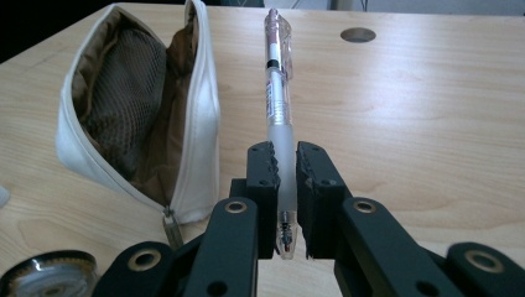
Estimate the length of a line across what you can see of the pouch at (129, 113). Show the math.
Physical size: about 8.8 cm
Edges: (58, 113), (219, 113)
Size in pixels = 219 - 58 = 161 px
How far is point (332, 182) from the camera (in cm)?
7.6
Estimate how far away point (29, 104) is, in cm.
35.5
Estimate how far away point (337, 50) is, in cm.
36.9
